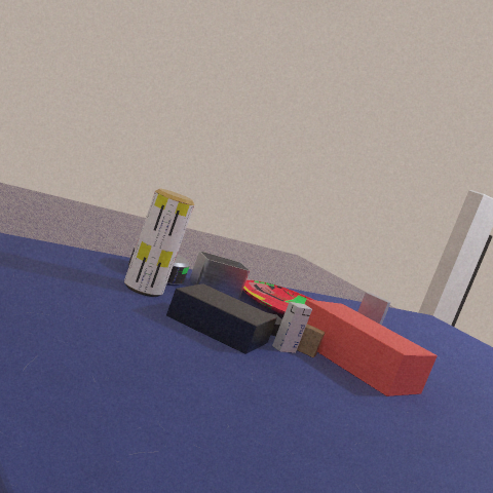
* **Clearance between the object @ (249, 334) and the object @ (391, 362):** 0.080 metres
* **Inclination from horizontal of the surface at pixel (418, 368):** 90 deg
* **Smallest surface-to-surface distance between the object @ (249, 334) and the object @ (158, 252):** 0.041 metres
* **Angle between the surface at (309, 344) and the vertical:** 0 deg
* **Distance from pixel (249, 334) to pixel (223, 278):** 0.238 metres
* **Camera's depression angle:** 8 deg
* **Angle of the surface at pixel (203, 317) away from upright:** 0 deg
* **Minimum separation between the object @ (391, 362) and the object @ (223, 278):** 0.131 metres
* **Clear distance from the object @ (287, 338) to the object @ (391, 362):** 0.051 metres
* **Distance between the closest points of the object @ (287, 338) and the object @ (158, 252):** 0.160 metres
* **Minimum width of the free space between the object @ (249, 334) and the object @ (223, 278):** 0.113 metres
